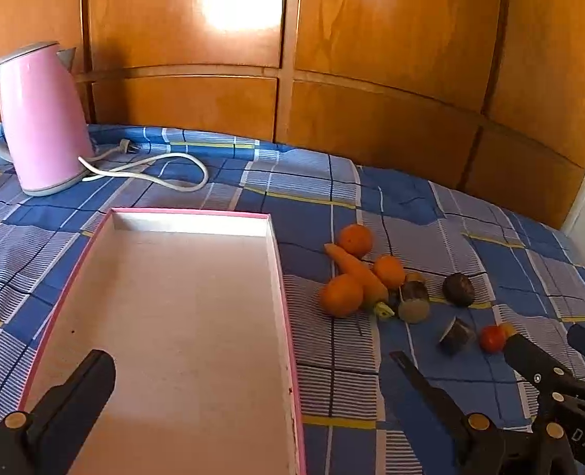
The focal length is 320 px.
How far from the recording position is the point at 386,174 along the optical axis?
54.4 cm

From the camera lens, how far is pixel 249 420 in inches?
7.60

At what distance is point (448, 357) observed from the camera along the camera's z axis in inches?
10.56

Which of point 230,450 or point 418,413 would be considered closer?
point 418,413

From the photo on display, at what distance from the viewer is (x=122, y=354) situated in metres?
0.213

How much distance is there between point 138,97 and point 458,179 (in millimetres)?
655

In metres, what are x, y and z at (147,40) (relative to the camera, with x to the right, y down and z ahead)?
(-0.244, -0.364, 0.446)

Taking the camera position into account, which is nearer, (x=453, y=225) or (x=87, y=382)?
(x=87, y=382)

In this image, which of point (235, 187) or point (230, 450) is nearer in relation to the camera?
point (230, 450)

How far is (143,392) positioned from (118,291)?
0.360 feet

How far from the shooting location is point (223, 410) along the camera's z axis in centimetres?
19.6

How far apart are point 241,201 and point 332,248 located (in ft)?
0.476

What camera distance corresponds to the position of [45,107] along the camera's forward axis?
328 mm

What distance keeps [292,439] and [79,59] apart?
2.299 ft

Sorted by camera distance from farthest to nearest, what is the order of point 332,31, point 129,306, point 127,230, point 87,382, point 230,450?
point 332,31, point 127,230, point 129,306, point 230,450, point 87,382

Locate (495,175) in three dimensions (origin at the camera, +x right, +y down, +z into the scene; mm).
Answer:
(440, -138, 572)

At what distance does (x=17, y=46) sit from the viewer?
0.398m

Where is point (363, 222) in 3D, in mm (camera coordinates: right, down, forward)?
(100, -22, 435)

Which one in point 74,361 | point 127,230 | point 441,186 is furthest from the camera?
point 441,186

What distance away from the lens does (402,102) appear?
0.512 m

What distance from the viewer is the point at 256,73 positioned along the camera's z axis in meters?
0.502

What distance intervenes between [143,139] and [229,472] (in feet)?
1.868

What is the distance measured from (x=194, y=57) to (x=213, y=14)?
0.286ft
